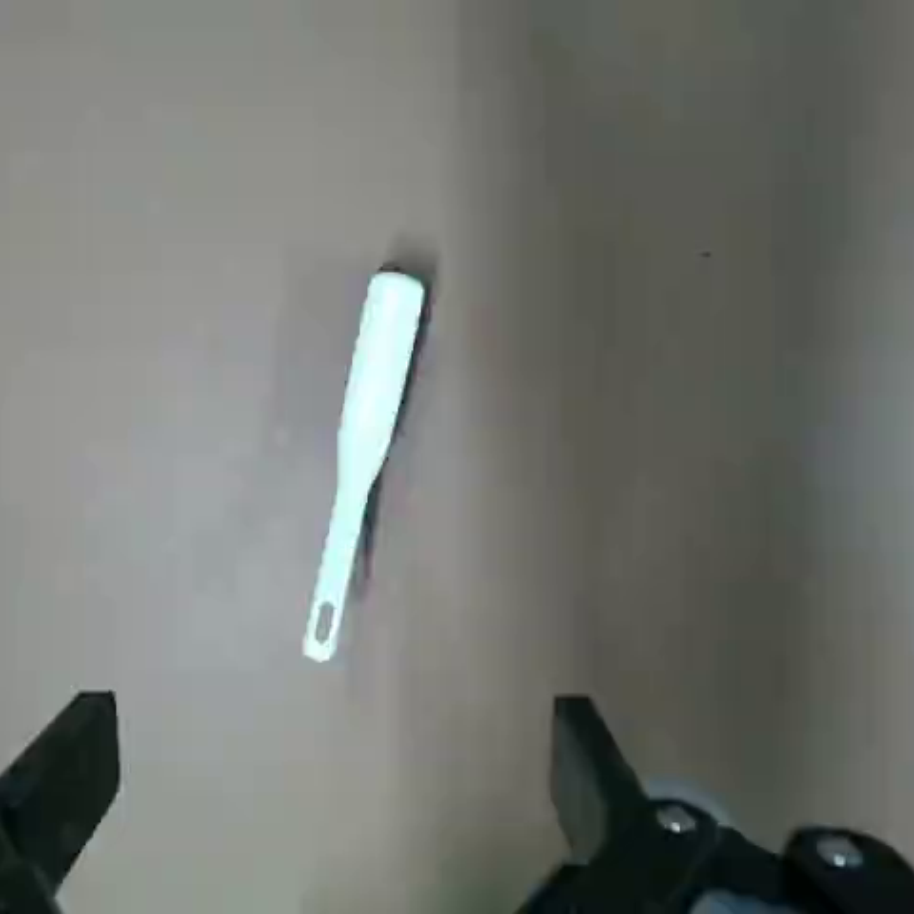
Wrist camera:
Check whether the brush sits less than 20 inches away from the jaw tips.
[1] No [2] Yes
2
